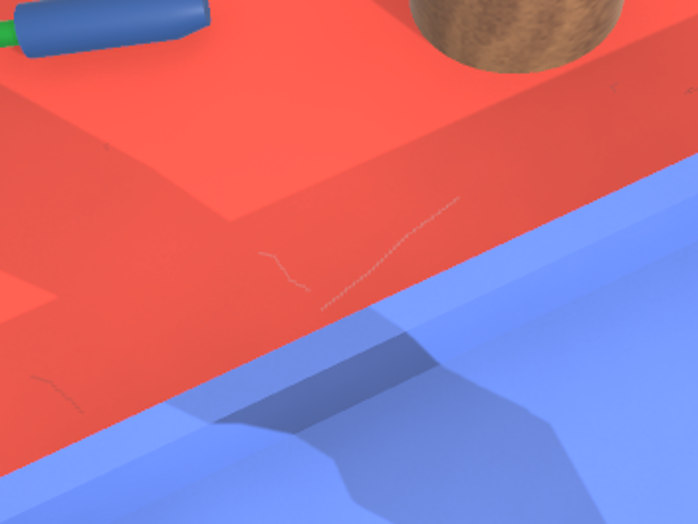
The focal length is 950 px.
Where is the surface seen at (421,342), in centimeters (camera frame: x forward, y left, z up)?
(14.8, -1.1, -1.3)

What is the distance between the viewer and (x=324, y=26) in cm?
20.3

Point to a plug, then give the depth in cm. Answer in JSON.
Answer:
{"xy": [100, 20], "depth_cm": 19.7}

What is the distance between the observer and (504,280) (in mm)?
144

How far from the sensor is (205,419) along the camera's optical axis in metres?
0.14

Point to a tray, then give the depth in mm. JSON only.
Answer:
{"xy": [556, 459], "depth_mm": 149}

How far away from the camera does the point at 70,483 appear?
0.14 meters

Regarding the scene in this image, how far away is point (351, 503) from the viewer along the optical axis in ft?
0.49

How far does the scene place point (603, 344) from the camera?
0.516 ft

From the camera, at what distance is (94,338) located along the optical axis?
0.17 m

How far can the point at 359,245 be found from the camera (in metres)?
0.17
